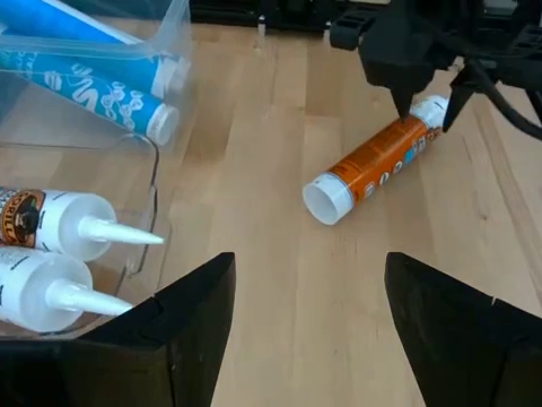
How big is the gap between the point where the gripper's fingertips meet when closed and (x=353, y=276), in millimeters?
270

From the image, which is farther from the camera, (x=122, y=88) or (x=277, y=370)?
(x=122, y=88)

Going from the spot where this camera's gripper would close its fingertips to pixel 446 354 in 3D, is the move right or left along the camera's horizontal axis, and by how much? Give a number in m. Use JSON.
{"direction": "right", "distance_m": 0.023}

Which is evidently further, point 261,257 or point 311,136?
point 311,136

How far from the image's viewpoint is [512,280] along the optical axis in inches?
14.40

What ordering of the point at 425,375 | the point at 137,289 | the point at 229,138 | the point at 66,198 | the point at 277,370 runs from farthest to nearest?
the point at 229,138
the point at 137,289
the point at 277,370
the point at 66,198
the point at 425,375

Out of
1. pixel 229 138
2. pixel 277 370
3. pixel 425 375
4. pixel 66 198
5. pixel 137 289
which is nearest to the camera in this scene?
pixel 425 375

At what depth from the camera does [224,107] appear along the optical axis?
506mm

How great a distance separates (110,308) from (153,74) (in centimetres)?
29.1

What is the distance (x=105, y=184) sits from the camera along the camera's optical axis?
1.392 ft

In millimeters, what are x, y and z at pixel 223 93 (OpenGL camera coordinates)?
(-68, 157, -526)

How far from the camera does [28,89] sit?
0.45m

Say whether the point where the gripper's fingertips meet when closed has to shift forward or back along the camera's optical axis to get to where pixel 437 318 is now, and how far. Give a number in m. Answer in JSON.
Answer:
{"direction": "back", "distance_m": 0.032}

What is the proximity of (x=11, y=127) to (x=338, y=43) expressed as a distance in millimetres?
411

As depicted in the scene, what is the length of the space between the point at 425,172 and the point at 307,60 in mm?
266

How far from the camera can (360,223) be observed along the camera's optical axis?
15.81 inches

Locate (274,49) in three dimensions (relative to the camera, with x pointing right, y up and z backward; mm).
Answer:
(7, 251, -597)

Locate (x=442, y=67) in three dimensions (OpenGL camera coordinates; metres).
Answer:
(0.126, 0.100, -0.266)

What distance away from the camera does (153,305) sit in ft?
0.23

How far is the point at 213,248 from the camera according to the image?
0.38 meters

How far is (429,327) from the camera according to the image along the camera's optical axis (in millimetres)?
80

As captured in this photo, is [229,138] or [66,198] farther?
[229,138]

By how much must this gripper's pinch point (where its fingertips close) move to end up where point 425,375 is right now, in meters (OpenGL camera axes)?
(0.023, -0.020, 0.026)

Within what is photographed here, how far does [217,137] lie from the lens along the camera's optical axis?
47.3 cm

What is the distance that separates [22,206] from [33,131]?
0.788 ft

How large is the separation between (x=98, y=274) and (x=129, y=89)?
21.0cm

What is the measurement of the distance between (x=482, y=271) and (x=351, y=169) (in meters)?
0.17
